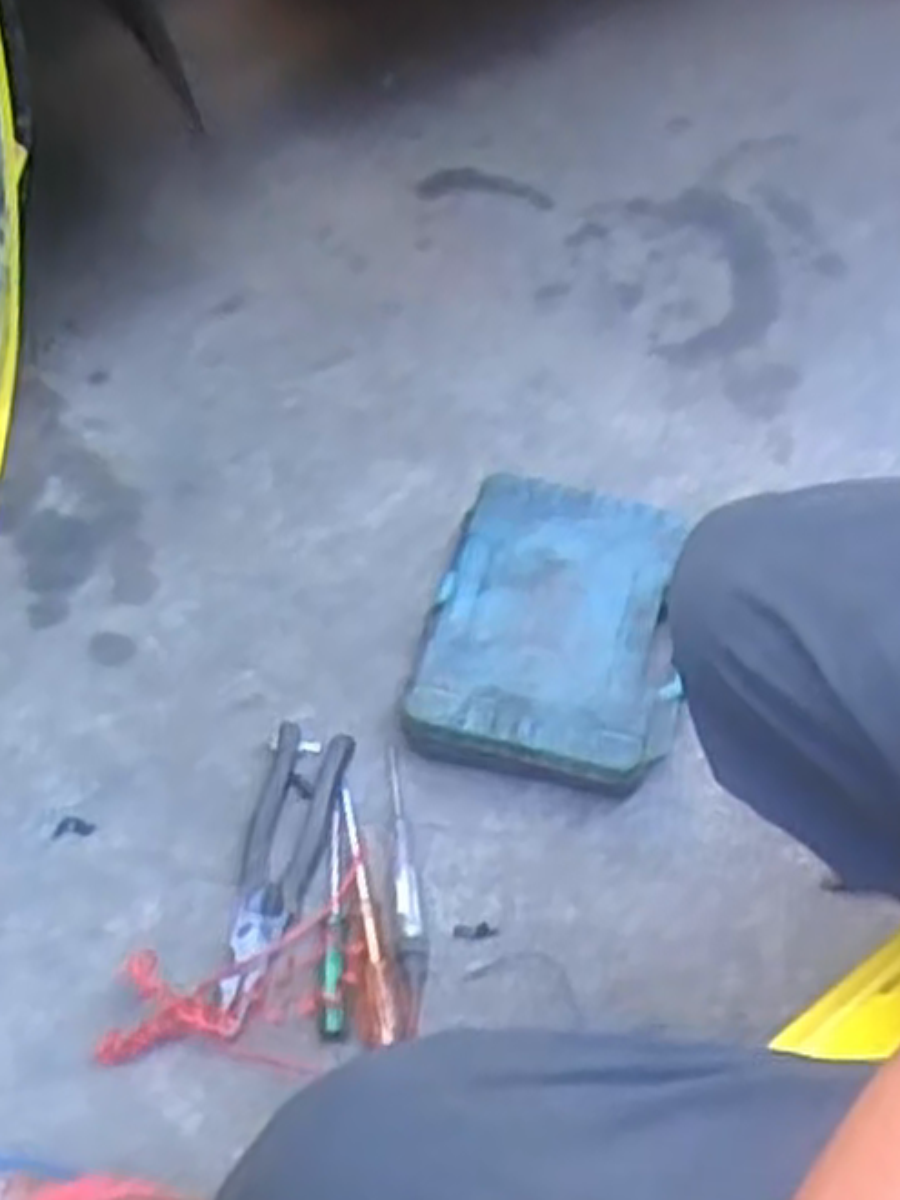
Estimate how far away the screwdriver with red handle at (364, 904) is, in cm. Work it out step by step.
Edge pixels: (351, 790), (370, 1048)
Physical size parallel to the image plane ~ 16.9 cm
Size in the image = sqrt((370 - 351)**2 + (1048 - 790)**2) = 259 px
Focal length ~ 1440 px
Distance = focal length * physical size / size in the image = 1440 * 16.9 / 259 = 94.0 cm
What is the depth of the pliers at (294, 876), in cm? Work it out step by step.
Edge pixels: (332, 736), (242, 1011)
Physical size parallel to the image plane ~ 19.4 cm
Size in the image = sqrt((332 - 242)**2 + (1011 - 736)**2) = 289 px
Distance = focal length * physical size / size in the image = 1440 * 19.4 / 289 = 96.7 cm
